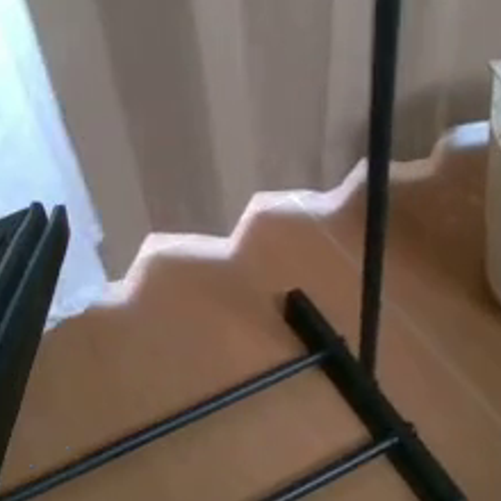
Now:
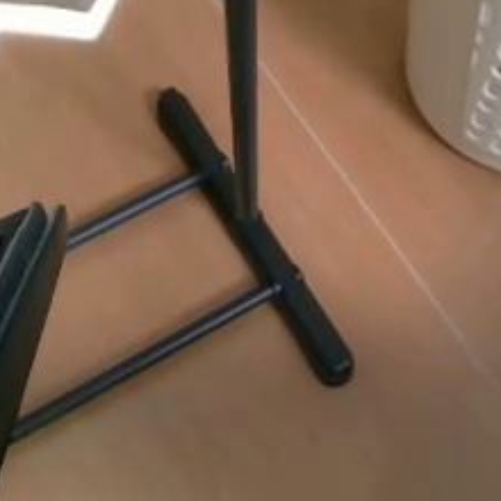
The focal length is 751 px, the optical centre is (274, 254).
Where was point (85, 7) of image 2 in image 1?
[226, 234]
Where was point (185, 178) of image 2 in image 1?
[309, 356]
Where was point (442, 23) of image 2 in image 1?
out of view
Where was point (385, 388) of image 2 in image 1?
out of view
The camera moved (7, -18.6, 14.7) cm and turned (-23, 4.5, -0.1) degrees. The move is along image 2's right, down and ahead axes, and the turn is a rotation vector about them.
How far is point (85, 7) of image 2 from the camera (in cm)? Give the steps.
In image 1: (226, 234)
Lens distortion: small
Without the rotation = (226, 234) rotated by (23, -4.5, 0.1) degrees = (158, -91)
Shift in y = -91 − 7 = -98 px
Pixels from centre = -91 − 254 = -345 px
Depth = (focal length × move down − pixels from centre × move ahead) ÷ shift = (751 × (-18.6) − (-345) × 14.7) ÷ (-98) = (-13968.6 − (-5071.5)) ÷ (-98) = -8897.1 ÷ (-98) = 90.8 cm
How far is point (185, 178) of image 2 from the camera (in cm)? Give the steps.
In image 1: (309, 356)
Lens distortion: small
Without the rotation = (309, 356) rotated by (23, -4.5, 0.1) degrees = (249, 49)
Shift in y = 49 − 178 = -129 px
Pixels from centre = 49 − 254 = -205 px
Depth = (focal length × move down − pixels from centre × move ahead) ÷ shift = (751 × (-18.6) − (-205) × 14.7) ÷ (-129) = (-13968.6 − (-3013.5)) ÷ (-129) = -10955.1 ÷ (-129) = 84.9 cm
